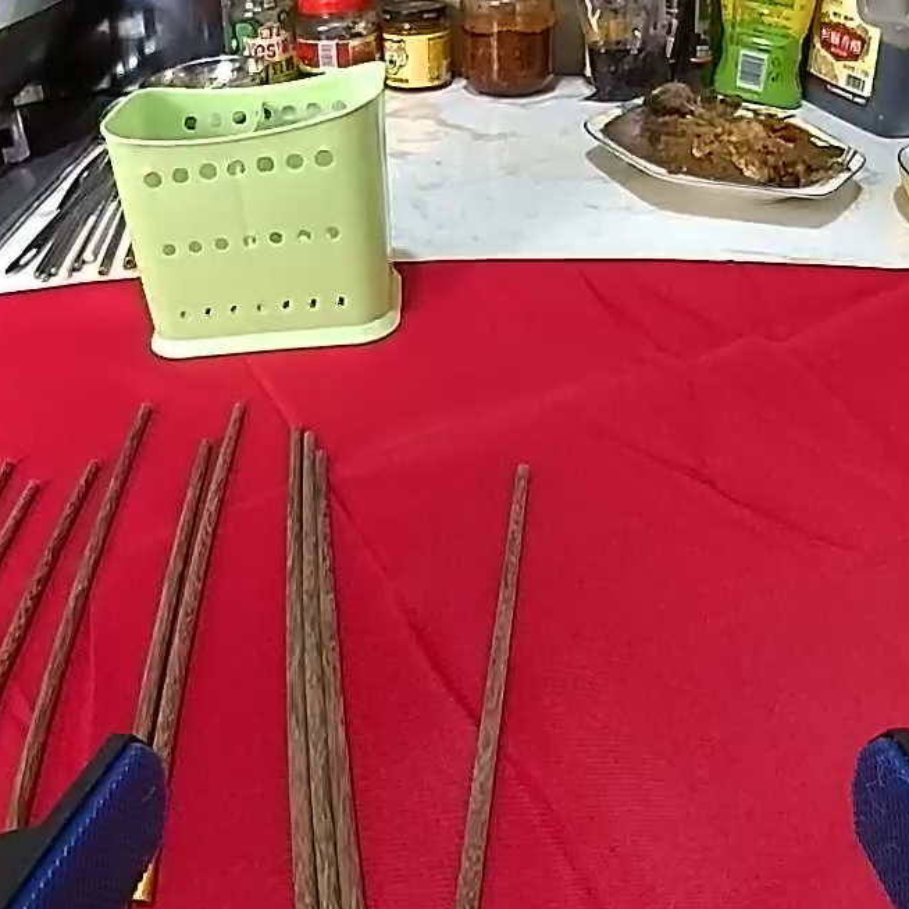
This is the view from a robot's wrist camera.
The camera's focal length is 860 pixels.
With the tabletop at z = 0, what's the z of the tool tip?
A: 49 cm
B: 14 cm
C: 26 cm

B

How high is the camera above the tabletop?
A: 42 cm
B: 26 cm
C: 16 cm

B

